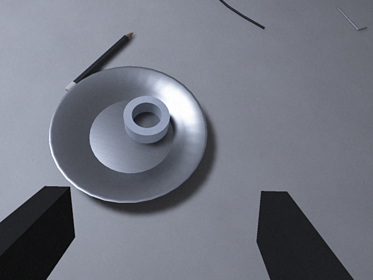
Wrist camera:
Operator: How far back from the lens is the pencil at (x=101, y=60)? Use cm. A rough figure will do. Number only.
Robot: 34
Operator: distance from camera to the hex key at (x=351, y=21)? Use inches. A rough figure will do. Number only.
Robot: 18
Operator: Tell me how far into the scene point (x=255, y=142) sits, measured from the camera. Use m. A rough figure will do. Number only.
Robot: 0.33
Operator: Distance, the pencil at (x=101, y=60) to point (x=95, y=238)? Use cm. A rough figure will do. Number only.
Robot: 21
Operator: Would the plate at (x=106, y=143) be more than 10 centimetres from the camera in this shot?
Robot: yep
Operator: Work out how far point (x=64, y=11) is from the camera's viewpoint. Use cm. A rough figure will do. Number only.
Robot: 38
